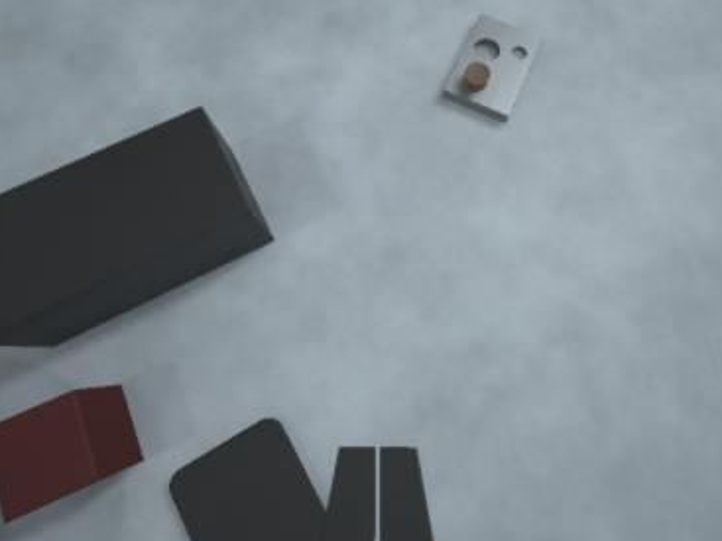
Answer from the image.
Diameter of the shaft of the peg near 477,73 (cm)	2 cm
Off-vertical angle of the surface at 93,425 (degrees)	1°
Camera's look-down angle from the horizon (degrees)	79°
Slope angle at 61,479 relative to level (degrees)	0°
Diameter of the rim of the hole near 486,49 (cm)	2 cm
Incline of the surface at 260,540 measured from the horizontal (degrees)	0°
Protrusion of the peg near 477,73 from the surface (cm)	1 cm
